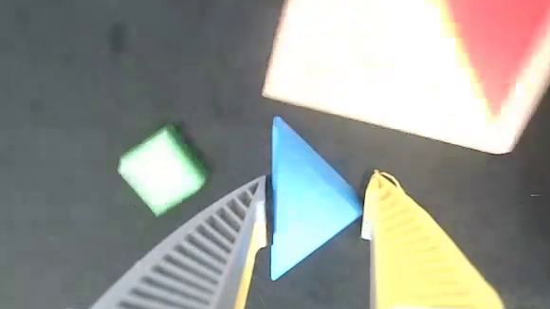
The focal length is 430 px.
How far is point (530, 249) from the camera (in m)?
0.233
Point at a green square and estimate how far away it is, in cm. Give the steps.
Position in the image: (163, 170)
Endpoints: (134, 191), (196, 146)
Apparent size = √((196 - 134)² + (191 - 146)²) = 77 px
Physical size ≈ 4.3 cm
Depth = focal length × physical size / apparent size = 430 × 4.3 / 77 = 24.0 cm
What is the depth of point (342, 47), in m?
0.201
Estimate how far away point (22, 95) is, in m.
0.236
